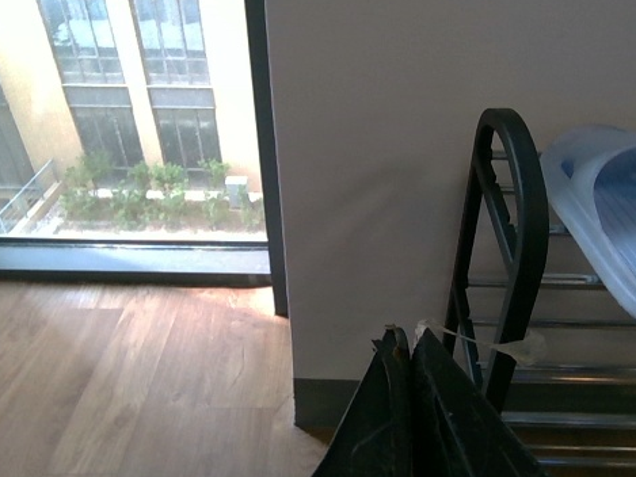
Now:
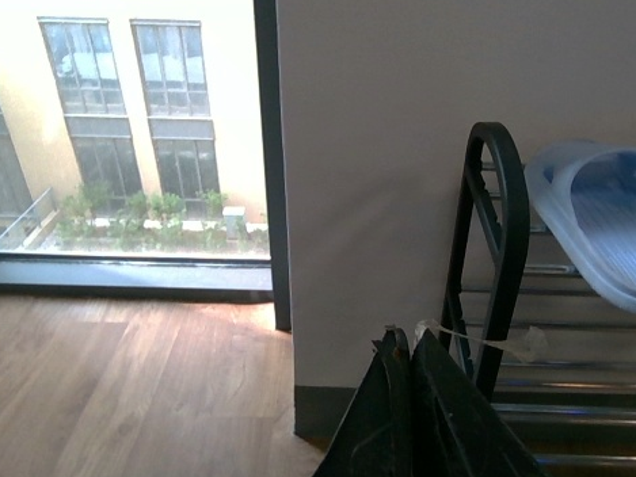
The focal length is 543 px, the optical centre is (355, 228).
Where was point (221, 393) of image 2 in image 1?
[220, 382]
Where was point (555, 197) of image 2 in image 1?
[575, 195]
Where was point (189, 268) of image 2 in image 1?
[185, 252]
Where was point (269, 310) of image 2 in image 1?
[267, 295]
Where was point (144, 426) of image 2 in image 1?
[140, 417]
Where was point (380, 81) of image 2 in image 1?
[380, 62]
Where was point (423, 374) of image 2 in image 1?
on the gripper
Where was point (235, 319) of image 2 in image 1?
[233, 304]
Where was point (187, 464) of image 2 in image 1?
[185, 457]
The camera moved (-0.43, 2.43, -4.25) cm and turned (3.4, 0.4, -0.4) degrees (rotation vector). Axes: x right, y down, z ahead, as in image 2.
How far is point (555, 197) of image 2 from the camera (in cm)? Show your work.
Match in image 1: (575, 195)
Lens distortion: small
With the camera's turn undone = (575, 195) rotated by (-3.4, -0.4, 0.4) degrees = (570, 229)
Shift in y = 229 − 197 = 32 px
Pixels from centre = 229 − 228 = 1 px
Depth = (focal length × move down − pixels from centre × move ahead) / shift = (543 × 2.43 − 1 × (-4.25)) / 32 = (1319.49 − (-4.25)) / 32 = 1323.74 / 32 = 41.4 cm
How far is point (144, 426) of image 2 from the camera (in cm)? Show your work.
Match in image 1: (140, 417)
Lens distortion: small
With the camera's turn undone = (140, 417) rotated by (-3.4, -0.4, 0.4) degrees = (129, 453)
Shift in y = 453 − 426 = 27 px
Pixels from centre = 453 − 228 = 225 px
Depth = (focal length × move down − pixels from centre × move ahead) / shift = (543 × 2.43 − 225 × (-4.25)) / 27 = (1319.49 − (-956.25)) / 27 = 2275.74 / 27 = 84.3 cm
